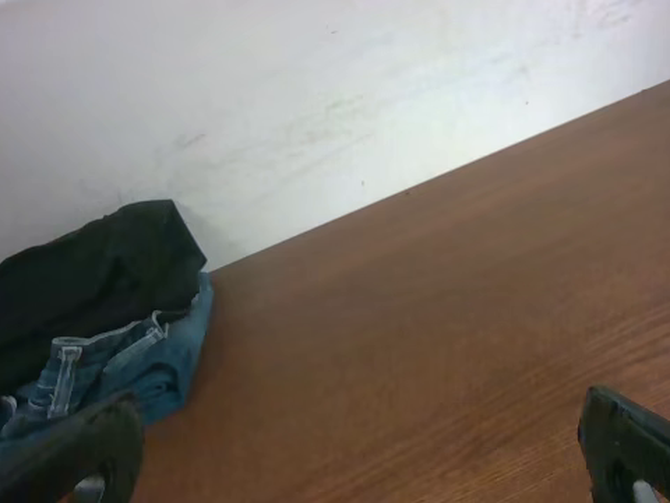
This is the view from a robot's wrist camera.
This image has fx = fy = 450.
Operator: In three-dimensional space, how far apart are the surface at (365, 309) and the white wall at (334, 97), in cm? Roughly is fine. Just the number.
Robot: 29
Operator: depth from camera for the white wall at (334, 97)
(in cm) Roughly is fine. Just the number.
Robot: 57
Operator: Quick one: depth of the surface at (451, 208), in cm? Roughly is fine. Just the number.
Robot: 55
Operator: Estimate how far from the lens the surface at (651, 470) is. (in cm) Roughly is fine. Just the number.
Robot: 7
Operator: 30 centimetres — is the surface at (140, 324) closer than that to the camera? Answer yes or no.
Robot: No
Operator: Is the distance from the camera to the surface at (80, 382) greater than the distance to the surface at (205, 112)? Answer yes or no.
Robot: No
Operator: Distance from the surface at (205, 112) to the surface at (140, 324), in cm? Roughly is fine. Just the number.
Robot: 27
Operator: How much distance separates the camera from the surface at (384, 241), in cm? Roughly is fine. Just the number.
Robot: 54
